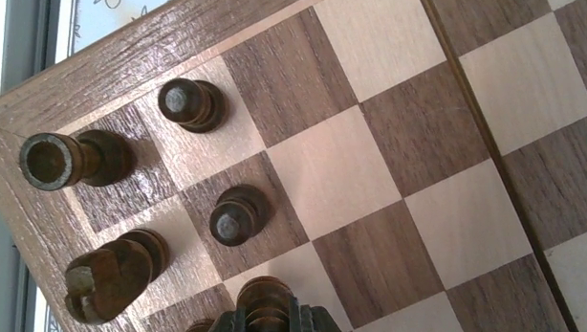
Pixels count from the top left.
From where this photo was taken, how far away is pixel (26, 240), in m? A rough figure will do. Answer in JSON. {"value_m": 0.12}
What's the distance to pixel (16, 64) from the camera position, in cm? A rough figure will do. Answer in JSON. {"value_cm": 15}
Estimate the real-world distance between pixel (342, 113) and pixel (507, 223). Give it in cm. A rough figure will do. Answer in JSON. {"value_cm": 6}
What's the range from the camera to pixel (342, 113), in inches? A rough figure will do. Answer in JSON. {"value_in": 5}
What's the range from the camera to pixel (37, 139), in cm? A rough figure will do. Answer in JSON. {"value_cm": 9}
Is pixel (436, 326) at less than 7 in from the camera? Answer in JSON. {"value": true}
